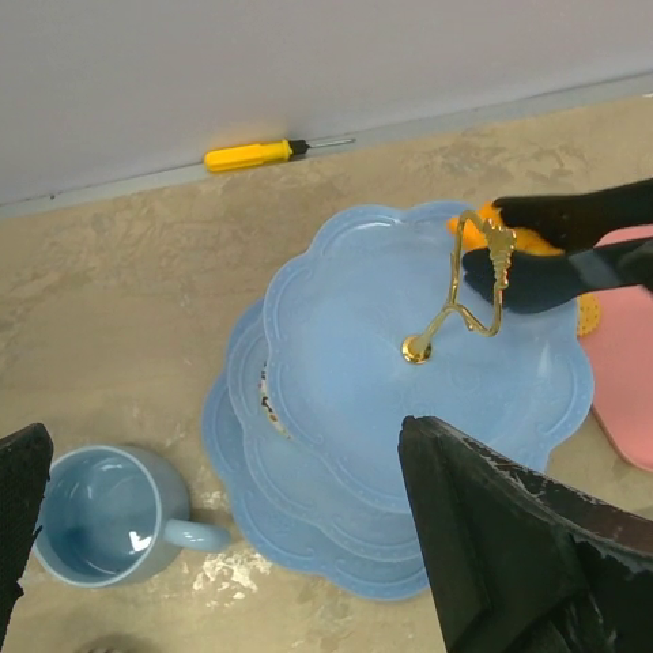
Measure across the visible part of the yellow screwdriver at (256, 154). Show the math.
True size: about 14.7 cm
Opposite edges: (204, 163), (352, 138)
Size in pixels = sqrt((352 - 204)^2 + (163 - 138)^2) = 150 px
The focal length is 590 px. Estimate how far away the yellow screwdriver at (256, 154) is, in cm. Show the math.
Distance = focal length * true size / size in pixels = 590 * 14.7 / 150 = 57.8 cm
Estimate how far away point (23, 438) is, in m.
0.13
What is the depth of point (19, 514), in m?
0.13
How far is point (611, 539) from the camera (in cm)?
7.2
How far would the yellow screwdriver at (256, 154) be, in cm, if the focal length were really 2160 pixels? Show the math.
Distance = focal length * true size / size in pixels = 2160 * 14.7 / 150 = 211.7 cm
